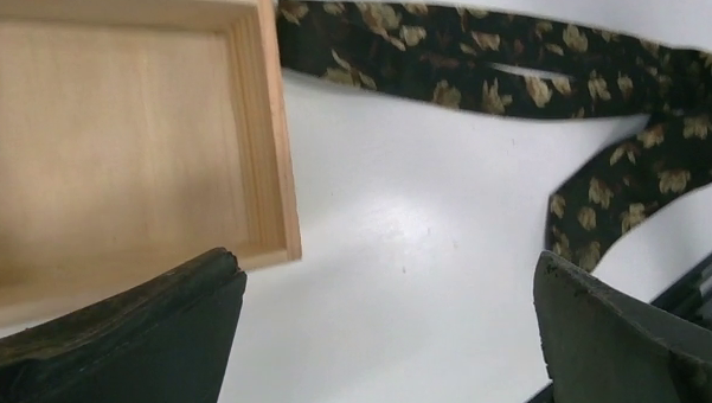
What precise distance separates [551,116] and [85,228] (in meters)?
0.309

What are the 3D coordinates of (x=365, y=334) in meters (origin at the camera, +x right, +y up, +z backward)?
(0.006, -0.078, -0.300)

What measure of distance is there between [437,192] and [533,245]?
0.101 m

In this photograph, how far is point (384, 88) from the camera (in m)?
0.290

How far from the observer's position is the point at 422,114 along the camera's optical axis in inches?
12.65

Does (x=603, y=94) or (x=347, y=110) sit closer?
(x=347, y=110)

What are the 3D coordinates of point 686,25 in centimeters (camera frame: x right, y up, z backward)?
(33.9, 18.1, -49.4)

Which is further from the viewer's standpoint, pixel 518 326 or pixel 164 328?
pixel 518 326

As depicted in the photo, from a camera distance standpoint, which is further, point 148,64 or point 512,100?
point 512,100

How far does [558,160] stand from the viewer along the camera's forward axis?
0.390 m

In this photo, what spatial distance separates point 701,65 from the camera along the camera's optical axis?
463mm

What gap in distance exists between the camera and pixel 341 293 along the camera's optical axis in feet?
0.959

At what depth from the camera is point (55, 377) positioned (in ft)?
0.245

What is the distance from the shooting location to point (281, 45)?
257mm

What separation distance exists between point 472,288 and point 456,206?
0.188ft

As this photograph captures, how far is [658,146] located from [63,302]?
419 millimetres

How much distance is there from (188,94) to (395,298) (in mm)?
162

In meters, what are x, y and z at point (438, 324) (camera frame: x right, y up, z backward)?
(0.054, -0.079, -0.329)

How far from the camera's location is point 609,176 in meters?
0.412

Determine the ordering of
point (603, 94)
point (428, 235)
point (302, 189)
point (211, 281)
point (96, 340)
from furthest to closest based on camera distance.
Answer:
1. point (603, 94)
2. point (428, 235)
3. point (302, 189)
4. point (211, 281)
5. point (96, 340)

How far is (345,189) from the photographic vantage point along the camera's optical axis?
29.3 cm

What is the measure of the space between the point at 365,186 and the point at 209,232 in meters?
0.092

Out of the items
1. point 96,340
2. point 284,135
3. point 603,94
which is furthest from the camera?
point 603,94
